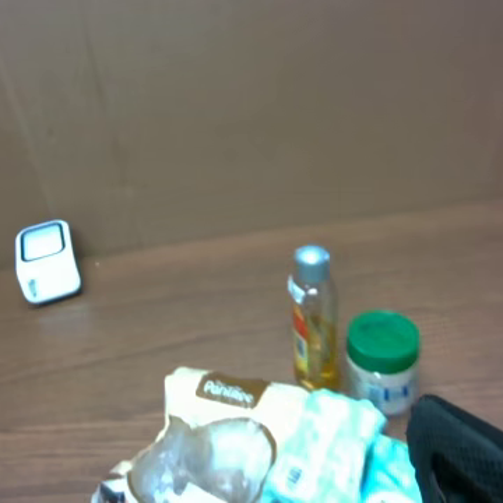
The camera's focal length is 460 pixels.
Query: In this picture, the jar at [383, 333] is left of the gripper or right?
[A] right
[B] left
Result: [A] right
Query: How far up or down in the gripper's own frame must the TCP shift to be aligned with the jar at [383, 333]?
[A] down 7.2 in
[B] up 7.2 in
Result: [A] down 7.2 in
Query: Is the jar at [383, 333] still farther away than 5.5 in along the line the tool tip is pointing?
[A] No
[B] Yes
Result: [B] Yes
